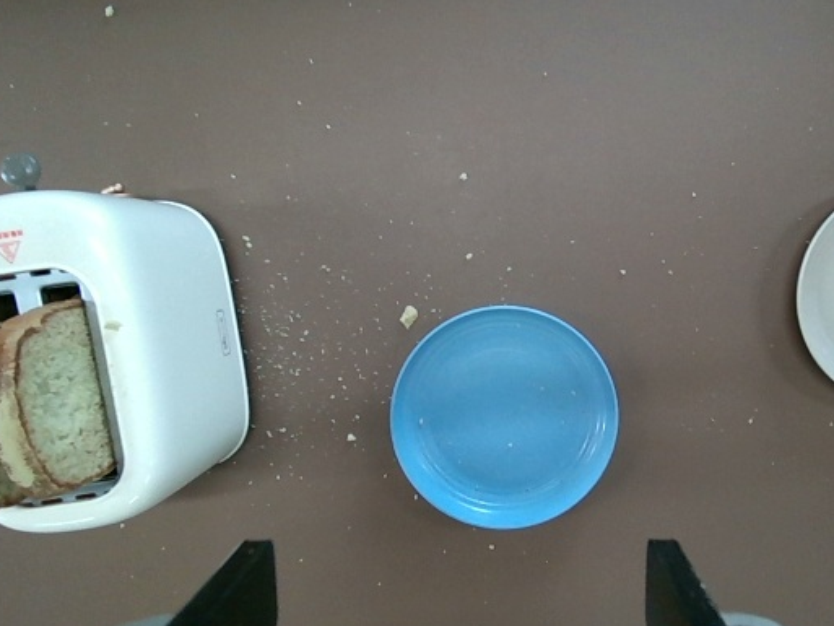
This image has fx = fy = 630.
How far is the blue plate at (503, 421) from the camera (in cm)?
55.1
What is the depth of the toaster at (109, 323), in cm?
41.3
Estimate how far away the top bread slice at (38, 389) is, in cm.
35.7
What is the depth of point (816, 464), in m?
0.58
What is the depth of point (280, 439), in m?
0.57
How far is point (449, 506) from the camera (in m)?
0.55
